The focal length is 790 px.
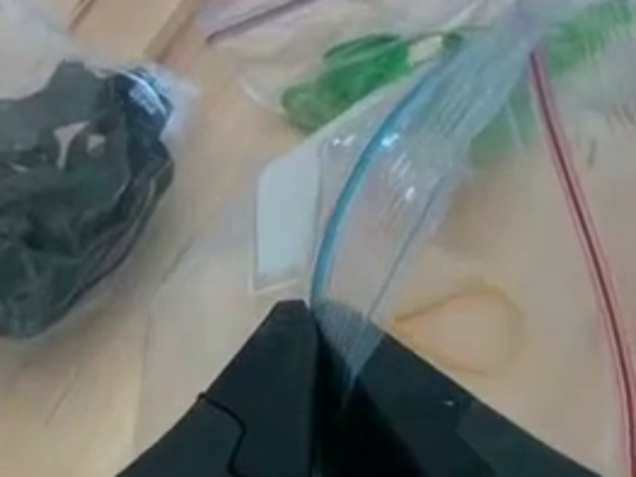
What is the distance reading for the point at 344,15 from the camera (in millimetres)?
351

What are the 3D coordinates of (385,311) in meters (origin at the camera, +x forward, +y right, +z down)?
(0.272, 0.022, 0.024)

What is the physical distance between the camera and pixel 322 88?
0.324 metres

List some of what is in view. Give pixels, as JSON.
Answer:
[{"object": "empty clear bag", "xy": [535, 231]}]

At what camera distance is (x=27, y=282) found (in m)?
0.238

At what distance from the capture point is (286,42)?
1.125ft

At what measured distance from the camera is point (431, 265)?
0.922 feet

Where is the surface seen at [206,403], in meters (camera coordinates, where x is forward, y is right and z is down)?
(0.075, -0.011, 0.016)

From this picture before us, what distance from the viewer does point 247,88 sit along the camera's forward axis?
329 millimetres

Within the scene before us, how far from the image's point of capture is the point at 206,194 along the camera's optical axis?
0.985ft

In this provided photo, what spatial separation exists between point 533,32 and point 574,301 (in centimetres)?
12.6

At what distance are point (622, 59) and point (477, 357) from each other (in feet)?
0.487

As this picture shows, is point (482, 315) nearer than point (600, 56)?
Yes

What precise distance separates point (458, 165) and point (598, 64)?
79mm

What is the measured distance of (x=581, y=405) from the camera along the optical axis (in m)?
0.254

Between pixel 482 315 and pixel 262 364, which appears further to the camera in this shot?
pixel 482 315

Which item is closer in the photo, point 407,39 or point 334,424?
point 334,424

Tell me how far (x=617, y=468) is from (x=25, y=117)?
8.58 inches
